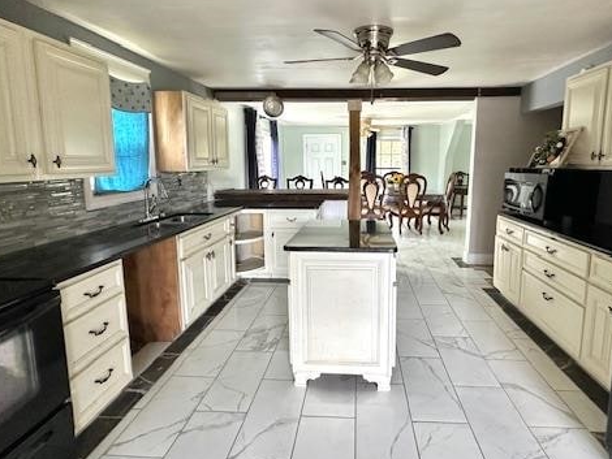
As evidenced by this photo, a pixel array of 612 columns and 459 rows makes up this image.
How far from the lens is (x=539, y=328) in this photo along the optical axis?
2.75 meters

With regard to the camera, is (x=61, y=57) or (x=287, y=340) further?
(x=287, y=340)

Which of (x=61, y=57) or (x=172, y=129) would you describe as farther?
(x=172, y=129)

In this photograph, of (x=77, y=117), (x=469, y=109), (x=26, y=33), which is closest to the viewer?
(x=26, y=33)

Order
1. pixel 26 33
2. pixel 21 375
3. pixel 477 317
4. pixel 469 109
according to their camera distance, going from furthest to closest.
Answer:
1. pixel 469 109
2. pixel 477 317
3. pixel 26 33
4. pixel 21 375

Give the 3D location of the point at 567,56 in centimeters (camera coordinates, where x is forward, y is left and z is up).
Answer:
(281, -235, 155)

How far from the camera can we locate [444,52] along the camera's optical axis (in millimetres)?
2781

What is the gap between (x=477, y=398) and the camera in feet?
6.79

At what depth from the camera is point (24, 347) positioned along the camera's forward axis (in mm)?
1495

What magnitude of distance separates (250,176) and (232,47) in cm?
340

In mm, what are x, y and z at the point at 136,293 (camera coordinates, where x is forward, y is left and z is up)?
(2925, 1310, -485)

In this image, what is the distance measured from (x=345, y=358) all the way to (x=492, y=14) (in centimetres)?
237

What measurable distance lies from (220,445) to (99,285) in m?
1.02

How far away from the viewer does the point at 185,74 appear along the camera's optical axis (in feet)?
12.7

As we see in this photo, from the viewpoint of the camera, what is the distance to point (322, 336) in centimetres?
222

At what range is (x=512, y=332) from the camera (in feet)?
9.18

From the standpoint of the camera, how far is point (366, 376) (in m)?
2.22

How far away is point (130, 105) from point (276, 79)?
1678mm

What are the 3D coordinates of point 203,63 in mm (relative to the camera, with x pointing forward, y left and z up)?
(3381, 974, 1628)

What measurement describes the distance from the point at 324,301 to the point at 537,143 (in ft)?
12.1

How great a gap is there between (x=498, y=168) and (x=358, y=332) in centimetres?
329

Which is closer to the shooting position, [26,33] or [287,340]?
[26,33]

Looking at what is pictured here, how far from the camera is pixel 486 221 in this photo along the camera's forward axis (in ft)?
14.4
